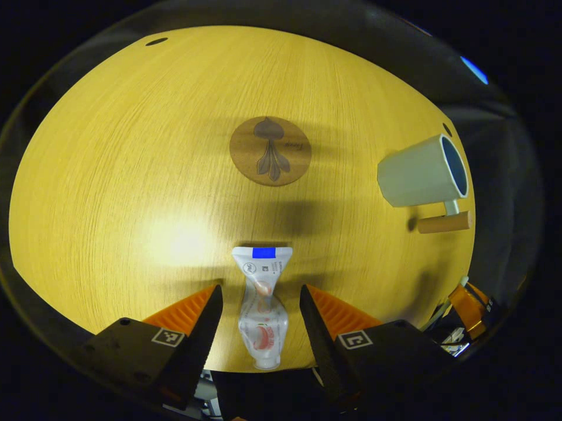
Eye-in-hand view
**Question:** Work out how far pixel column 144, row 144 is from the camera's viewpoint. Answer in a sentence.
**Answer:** The depth of pixel column 144, row 144 is 0.150 meters.

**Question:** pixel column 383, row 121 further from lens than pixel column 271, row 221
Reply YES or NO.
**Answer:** YES

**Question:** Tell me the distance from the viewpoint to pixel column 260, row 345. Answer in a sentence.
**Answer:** In this image, the depth of pixel column 260, row 345 is roughly 0.129 meters.

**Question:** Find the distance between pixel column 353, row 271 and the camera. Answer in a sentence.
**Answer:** Pixel column 353, row 271 appears at a camera distance of 0.207 meters.

